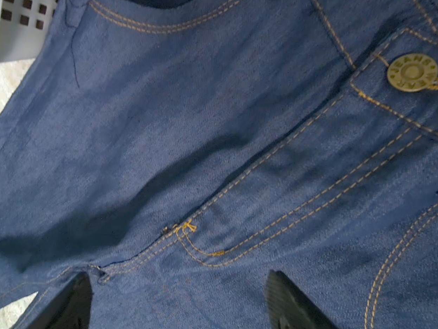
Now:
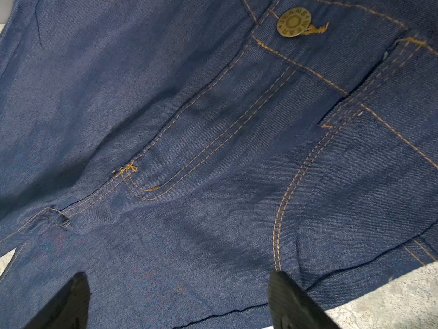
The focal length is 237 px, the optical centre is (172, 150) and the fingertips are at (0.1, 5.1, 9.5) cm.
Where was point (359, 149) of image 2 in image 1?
out of view
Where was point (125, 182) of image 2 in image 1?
[181, 242]
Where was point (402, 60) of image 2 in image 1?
out of view
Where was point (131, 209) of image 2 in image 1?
[188, 273]
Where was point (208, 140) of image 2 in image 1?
[292, 205]
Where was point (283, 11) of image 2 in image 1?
[394, 57]
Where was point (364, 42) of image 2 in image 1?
out of view
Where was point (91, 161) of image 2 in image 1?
[137, 214]
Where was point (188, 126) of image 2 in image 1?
[264, 186]
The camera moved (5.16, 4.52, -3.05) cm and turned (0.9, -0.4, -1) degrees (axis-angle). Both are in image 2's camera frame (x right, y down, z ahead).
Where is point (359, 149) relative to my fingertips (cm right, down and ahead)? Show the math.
Same point in image 1: out of view, so can't triangulate
Depth ~ 16.5 cm
Right of the camera = (x - centre x) * depth / focal length = (359 - 172) * 16.5 / 237 = 13.0 cm
Down from the camera = (y - centre y) * depth / focal length = (149 - 150) * 16.5 / 237 = -0.1 cm
From the fingertips = (right, down, depth) - fingertips = (13.0, -0.1, 16.5) - (0.1, 5.1, 9.5) = (12.9, -5.2, 7.0) cm
Would closing now pinch that exact spot? no
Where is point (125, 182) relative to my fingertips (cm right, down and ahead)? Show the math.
Same point in image 1: (181, 242)
Lens distortion: small
Without the rotation = (181, 242) rotated by (-0.9, 0.4, 1) degrees = (181, 246)
Shift in y = 246 - 182 = 64 px
Pixels from centre = 246 - 150 = 96 px
Depth = (focal length * move down - pixels from centre * move ahead) / shift = (237 * 4.52 - 96 * (-3.05)) / 64 = (1071.24 - (-292.8)) / 64 = 1364.04 / 64 = 21.3 cm
Right of the camera ~ -4.2 cm
Down from the camera ~ 2.6 cm
From the fingertips = (right, down, depth) - fingertips = (-4.2, 2.6, 21.3) - (0.1, 5.1, 9.5) = (-4.3, -2.5, 11.8) cm
Would closing now pinch that exact spot? no
